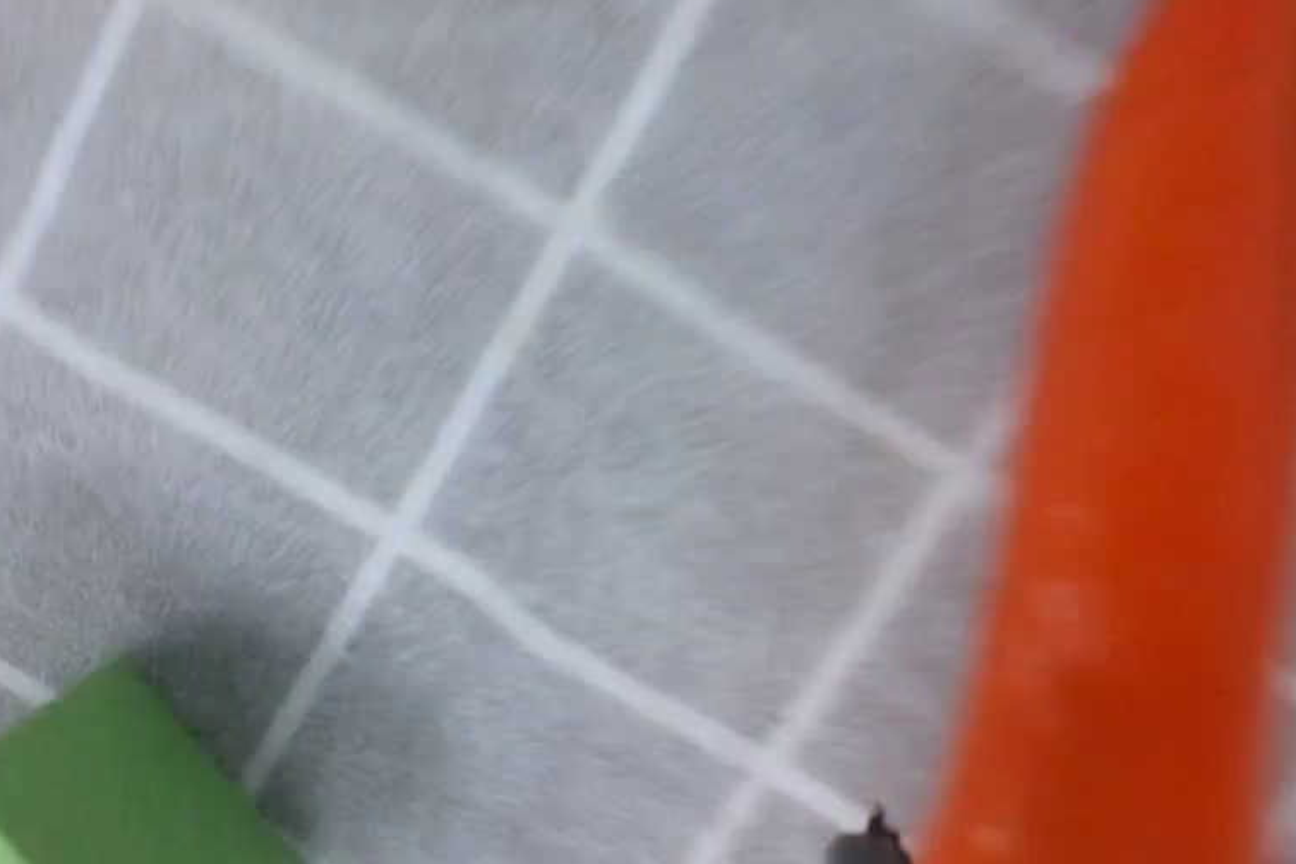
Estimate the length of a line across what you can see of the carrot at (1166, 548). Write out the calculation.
Actual size ~ 2.9 cm
Edges: (999, 536), (1295, 558)
Size in pixels = sqrt((1295 - 999)**2 + (558 - 536)**2) = 297 px
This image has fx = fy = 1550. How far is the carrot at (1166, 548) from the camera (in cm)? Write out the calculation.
Distance = focal length * actual size / size in pixels = 1550 * 2.9 / 297 = 15.1 cm
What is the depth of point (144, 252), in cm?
18.3
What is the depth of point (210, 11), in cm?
17.7
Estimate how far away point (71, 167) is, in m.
0.183
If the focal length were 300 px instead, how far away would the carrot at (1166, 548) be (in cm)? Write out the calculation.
Distance = focal length * actual size / size in pixels = 300 * 2.9 / 297 = 2.9 cm
